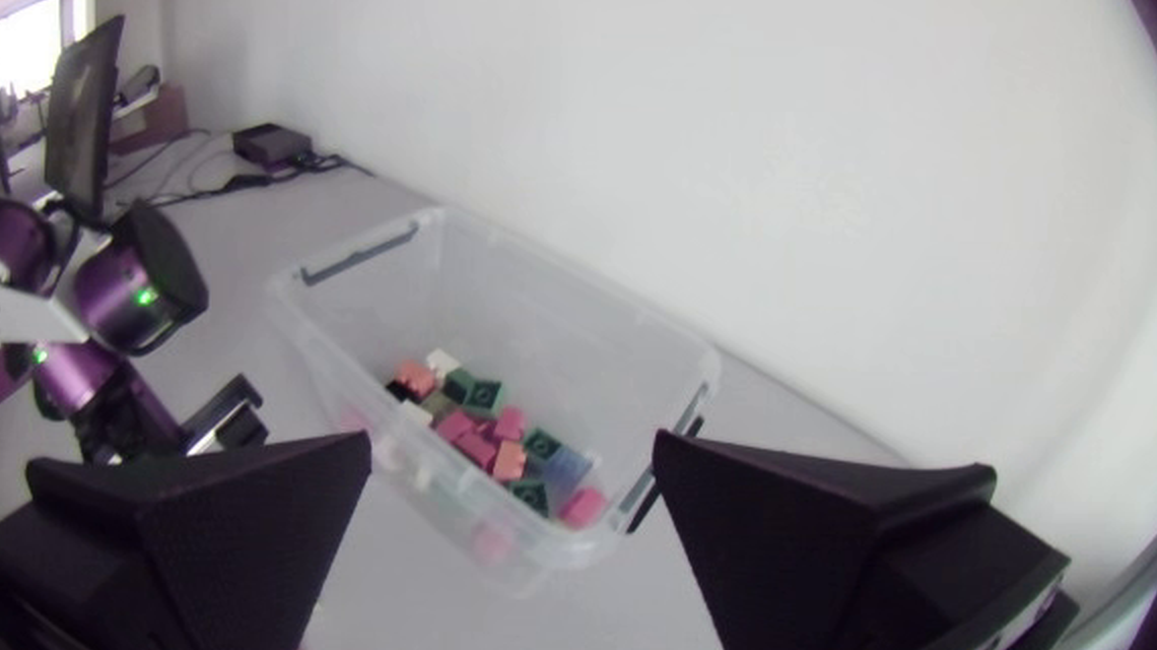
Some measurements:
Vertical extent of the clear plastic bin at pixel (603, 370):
17.8 cm
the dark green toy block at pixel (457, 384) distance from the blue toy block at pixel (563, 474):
13.2 cm
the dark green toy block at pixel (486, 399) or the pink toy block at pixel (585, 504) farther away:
the dark green toy block
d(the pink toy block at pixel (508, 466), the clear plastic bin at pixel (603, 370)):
11.4 cm
